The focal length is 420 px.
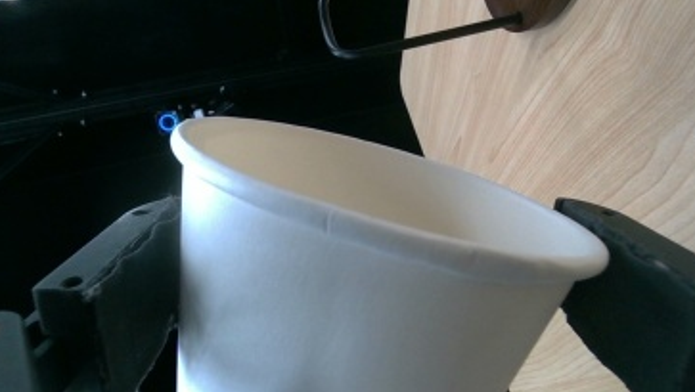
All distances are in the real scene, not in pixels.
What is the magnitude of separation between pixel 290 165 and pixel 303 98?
1.388 metres

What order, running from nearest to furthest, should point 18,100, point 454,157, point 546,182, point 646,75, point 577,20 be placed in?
point 646,75, point 577,20, point 546,182, point 454,157, point 18,100

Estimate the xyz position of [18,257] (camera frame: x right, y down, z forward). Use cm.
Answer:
(-97.6, 18.2, 118.5)

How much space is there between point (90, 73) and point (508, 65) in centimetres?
140.0

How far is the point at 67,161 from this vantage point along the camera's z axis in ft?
4.394

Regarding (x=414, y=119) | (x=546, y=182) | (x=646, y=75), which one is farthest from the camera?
(x=414, y=119)

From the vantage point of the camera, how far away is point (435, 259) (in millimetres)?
50

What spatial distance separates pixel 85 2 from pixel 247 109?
1.786 ft

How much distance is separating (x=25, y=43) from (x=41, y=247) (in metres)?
0.604

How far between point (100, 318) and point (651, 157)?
228mm

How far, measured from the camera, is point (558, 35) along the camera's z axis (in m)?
0.246

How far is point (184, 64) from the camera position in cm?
136.3

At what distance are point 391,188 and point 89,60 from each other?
4.777 ft

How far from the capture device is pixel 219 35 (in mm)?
1309

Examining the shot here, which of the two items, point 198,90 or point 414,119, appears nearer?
point 414,119

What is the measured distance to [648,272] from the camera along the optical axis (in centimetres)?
6.9

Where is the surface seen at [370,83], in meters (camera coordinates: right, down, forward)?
(0.082, -0.407, 1.503)

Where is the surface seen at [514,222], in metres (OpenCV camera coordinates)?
(0.040, 0.006, 0.102)

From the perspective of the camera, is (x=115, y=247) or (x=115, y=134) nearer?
(x=115, y=247)

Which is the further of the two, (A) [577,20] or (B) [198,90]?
(B) [198,90]

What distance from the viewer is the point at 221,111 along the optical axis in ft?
4.566

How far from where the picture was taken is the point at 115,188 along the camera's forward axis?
1.320 meters

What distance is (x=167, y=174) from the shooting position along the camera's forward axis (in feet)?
4.435
